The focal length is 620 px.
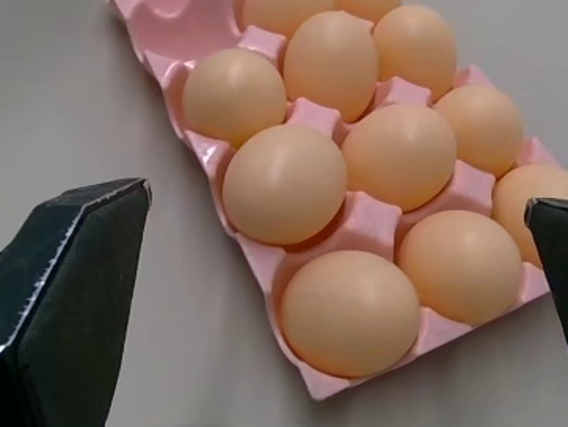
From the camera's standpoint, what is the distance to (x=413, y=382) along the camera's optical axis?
218 millimetres

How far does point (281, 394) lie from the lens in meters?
0.21

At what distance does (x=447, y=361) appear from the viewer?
225mm

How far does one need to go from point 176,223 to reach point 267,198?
0.197ft

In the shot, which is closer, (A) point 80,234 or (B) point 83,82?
(A) point 80,234

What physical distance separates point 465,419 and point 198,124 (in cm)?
13.7

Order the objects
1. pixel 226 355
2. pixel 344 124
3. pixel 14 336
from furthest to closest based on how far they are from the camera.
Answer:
1. pixel 344 124
2. pixel 226 355
3. pixel 14 336

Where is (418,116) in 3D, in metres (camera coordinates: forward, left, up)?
(0.224, -0.049, 0.035)

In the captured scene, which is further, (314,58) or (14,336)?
(314,58)

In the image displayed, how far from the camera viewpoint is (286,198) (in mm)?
196

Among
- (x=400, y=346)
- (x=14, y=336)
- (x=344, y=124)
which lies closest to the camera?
(x=14, y=336)

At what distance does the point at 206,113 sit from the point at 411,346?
0.345 ft

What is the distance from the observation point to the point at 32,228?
0.07 m

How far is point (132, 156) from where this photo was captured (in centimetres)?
25.8

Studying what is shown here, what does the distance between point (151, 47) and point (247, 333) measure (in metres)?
0.13

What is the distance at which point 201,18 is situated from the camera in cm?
27.7

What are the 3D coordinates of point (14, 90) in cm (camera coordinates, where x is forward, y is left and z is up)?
(26.8, 11.6, 5.4)

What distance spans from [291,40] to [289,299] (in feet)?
0.38

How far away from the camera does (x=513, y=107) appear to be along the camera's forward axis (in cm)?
24.2

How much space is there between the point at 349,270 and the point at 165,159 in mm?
105

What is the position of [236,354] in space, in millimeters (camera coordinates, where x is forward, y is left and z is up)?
(216, 16, -47)

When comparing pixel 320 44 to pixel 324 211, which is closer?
pixel 324 211

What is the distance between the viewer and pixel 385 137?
0.22 meters
